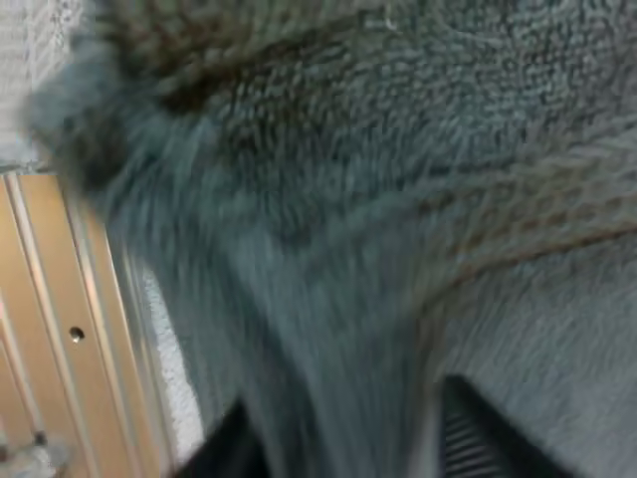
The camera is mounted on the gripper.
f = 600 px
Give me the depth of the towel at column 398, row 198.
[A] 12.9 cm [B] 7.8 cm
[A]
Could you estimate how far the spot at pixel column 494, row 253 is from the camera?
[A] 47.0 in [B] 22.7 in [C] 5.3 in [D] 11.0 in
[C]
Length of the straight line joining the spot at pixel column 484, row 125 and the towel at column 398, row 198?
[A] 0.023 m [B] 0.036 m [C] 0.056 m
[A]
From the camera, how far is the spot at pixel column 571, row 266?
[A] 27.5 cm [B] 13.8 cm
[B]
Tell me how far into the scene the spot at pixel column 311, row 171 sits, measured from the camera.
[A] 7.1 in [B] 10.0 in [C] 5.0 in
[C]
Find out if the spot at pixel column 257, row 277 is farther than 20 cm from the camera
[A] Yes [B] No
[B]
